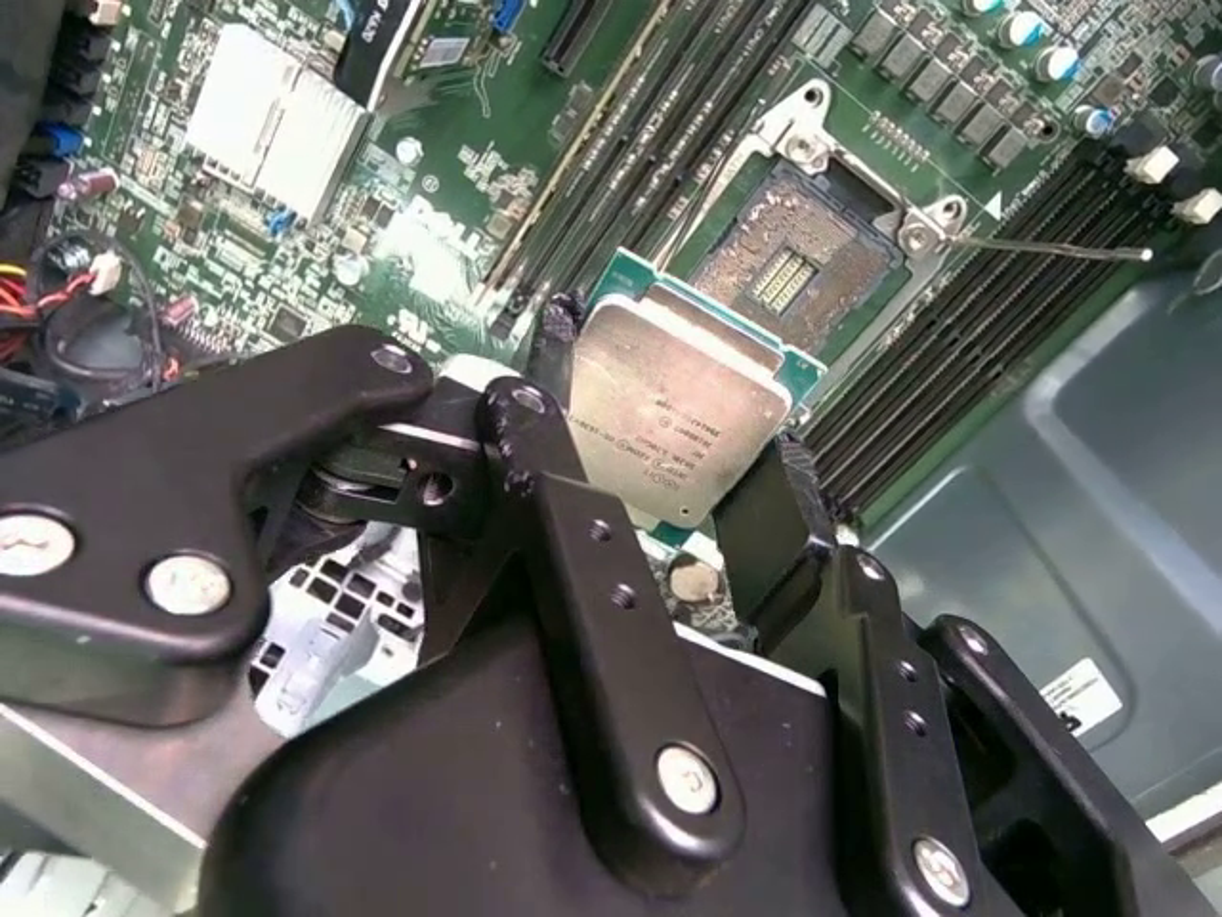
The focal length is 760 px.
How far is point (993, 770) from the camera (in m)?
0.098
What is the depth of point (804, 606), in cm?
12.1
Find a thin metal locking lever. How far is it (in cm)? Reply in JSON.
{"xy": [1054, 247], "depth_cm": 23.2}
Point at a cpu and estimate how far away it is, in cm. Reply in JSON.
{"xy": [669, 426], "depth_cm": 14.7}
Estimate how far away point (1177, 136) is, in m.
0.218
